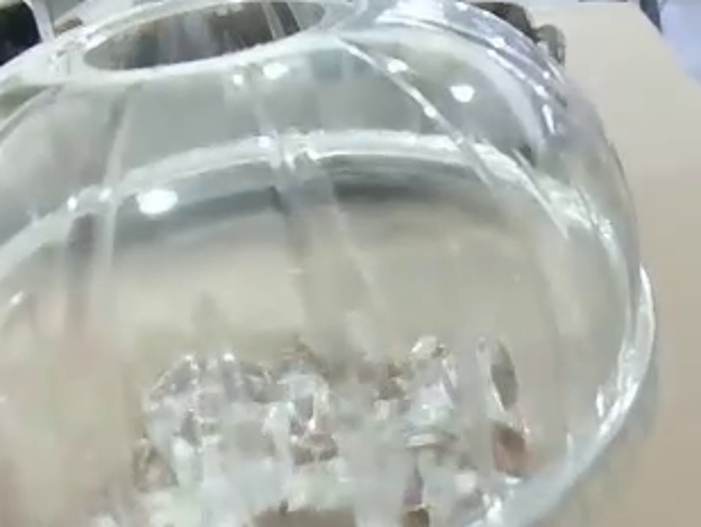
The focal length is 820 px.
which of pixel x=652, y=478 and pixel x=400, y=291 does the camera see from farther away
Pixel x=652, y=478
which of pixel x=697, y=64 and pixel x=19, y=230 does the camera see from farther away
Pixel x=697, y=64
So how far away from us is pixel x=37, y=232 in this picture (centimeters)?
8.4 centimetres
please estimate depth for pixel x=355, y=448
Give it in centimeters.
7.6 centimetres
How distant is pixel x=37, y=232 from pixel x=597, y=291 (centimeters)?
6.0 centimetres
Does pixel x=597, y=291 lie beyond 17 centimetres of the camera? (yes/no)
No
